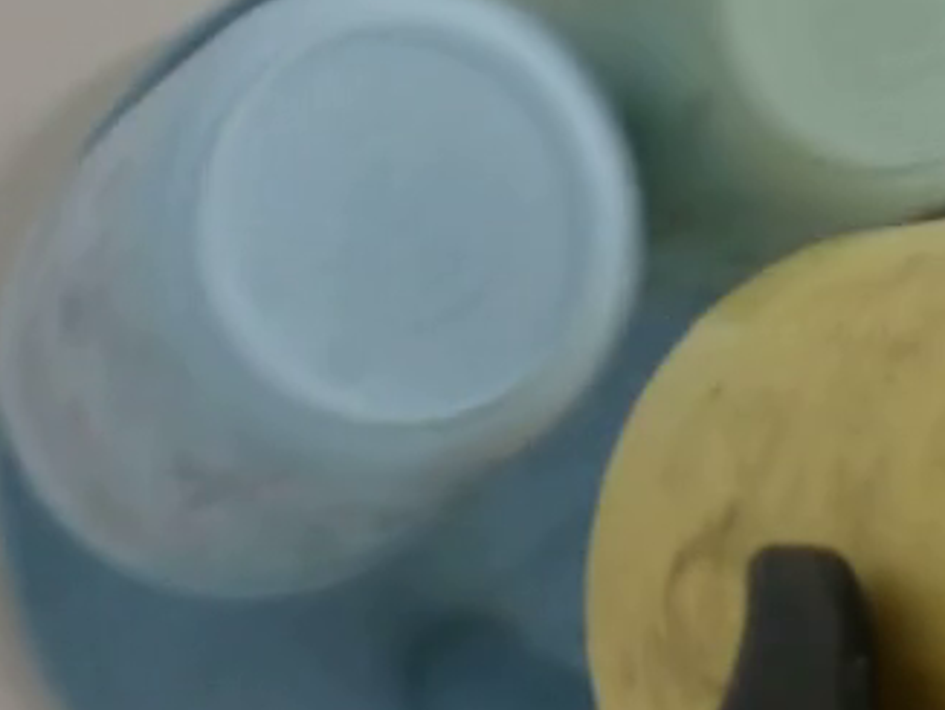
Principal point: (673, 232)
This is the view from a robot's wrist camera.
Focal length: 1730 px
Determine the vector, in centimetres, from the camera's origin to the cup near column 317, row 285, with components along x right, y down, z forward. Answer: (-3.8, 0.6, 18.5)
